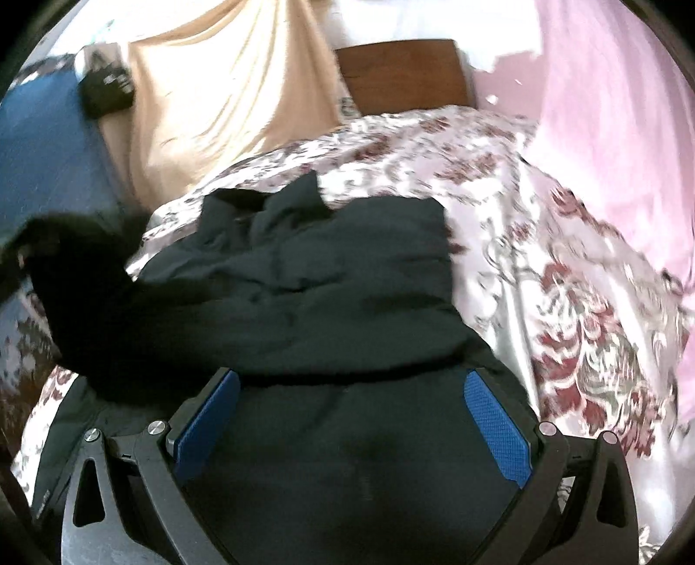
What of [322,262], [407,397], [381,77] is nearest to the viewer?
[407,397]

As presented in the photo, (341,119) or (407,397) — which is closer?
(407,397)

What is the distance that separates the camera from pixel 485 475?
10.0 cm

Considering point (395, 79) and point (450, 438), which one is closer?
point (450, 438)

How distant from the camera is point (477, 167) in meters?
0.468

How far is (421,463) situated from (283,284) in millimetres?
214

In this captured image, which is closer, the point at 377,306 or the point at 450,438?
the point at 450,438

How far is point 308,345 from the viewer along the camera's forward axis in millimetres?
206

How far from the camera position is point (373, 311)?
0.219 meters

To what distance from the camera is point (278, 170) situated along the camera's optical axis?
66.7cm

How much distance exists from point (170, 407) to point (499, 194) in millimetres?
476

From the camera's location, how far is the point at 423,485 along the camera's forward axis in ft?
0.351

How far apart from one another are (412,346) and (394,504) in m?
0.108

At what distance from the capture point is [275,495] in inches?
4.54

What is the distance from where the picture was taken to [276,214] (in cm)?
36.7

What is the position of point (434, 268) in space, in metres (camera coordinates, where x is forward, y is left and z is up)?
(0.241, -0.081, 0.013)

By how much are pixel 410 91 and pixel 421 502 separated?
66.15 inches

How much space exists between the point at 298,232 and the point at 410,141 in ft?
1.828

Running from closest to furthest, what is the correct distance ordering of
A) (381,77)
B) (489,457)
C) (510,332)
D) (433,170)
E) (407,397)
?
(489,457), (407,397), (510,332), (433,170), (381,77)

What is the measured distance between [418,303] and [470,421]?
0.107 metres

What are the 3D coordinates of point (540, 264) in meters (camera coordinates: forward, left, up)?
(0.221, -0.195, 0.021)

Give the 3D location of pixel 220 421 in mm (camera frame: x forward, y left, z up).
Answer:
(84, 49, -52)

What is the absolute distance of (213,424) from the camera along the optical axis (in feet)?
0.255
